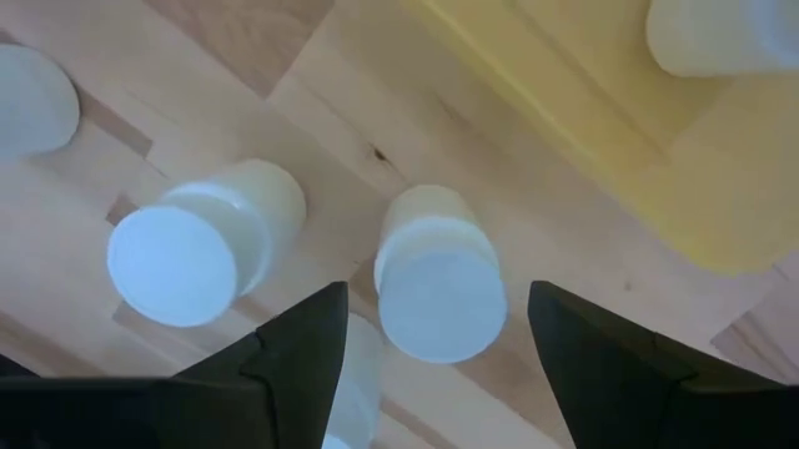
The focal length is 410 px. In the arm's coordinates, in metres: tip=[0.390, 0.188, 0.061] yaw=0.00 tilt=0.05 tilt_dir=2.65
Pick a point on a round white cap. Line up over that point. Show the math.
Round white cap: at (172, 272)
Spot straight below the gripper: (441, 296)
Gap right in the picture ≈ -0.071 m
Gap up in the picture ≈ 0.007 m
Picture right, in the arm's axes = (cos(yaw), sin(yaw)) = (cos(0.00), sin(0.00)) = (1.000, 0.000)
Picture up, in the arm's axes = (-sin(yaw), cos(yaw)) = (0.000, 1.000)
Move = gap right × picture right + gap up × picture up = -0.071 × (1.000, 0.000) + 0.007 × (0.000, 1.000) = (-0.071, 0.007) m
Goal = tip + move = (0.390, 0.188) + (-0.071, 0.007) = (0.319, 0.195) m
Length of the move = √((-0.071)² + 0.007²) = 0.071 m
Lined up to begin with (within 0.02 m)? 0.071 ≥ 0.02, so no
